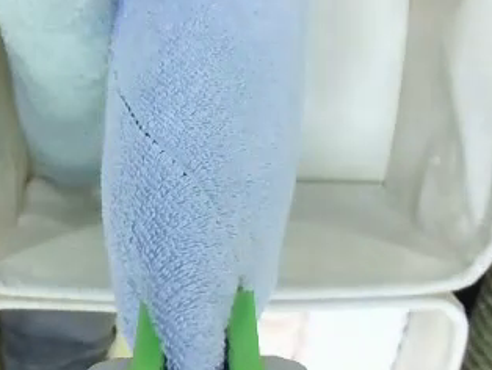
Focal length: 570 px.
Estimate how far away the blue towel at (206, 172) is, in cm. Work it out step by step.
Real span ≈ 5.2 cm
Opposite edges: (104, 166), (293, 178)
Apparent span = √((293 − 104)² + (178 − 166)²) = 189 px
Depth = focal length × real span / apparent span = 570 × 5.2 / 189 = 15.7 cm
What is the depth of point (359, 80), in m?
0.370
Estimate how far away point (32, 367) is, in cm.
31.9
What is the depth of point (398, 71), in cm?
36.9
